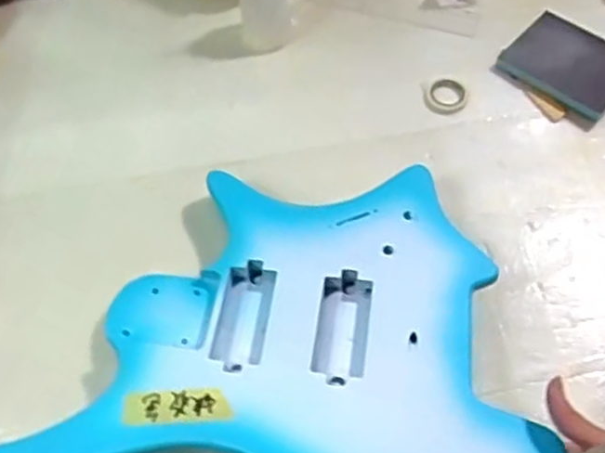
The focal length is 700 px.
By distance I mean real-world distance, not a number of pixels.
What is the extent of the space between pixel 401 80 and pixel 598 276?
0.268 metres

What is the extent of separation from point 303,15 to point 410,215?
0.301 m

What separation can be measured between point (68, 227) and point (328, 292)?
0.257 m

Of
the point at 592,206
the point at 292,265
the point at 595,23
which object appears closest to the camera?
the point at 292,265

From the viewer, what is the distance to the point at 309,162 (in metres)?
0.690

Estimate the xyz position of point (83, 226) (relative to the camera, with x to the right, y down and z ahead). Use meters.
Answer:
(-0.205, -0.001, 0.666)

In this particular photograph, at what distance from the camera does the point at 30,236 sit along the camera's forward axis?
2.150 feet

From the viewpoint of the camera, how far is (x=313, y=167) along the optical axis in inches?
27.22

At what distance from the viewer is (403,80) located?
70.8cm

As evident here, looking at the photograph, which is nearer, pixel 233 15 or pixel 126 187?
pixel 126 187

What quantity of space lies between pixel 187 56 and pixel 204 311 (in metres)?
0.315

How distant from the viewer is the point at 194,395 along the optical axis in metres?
0.533

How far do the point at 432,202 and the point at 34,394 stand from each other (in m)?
0.374

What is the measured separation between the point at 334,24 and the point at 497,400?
1.407 ft

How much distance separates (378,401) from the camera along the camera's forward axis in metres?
0.520

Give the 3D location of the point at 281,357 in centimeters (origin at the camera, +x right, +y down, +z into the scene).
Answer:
(-1.6, 10.0, 54.5)

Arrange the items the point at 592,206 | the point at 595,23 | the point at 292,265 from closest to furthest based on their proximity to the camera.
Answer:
the point at 292,265 → the point at 592,206 → the point at 595,23

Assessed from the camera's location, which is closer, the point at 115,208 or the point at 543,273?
the point at 543,273

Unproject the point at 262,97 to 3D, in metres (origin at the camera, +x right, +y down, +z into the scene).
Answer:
(-0.040, -0.131, 0.699)

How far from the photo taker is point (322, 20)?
0.769m

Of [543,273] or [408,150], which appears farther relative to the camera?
[408,150]

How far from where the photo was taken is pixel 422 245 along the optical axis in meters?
0.581

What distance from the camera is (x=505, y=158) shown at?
26.52 inches
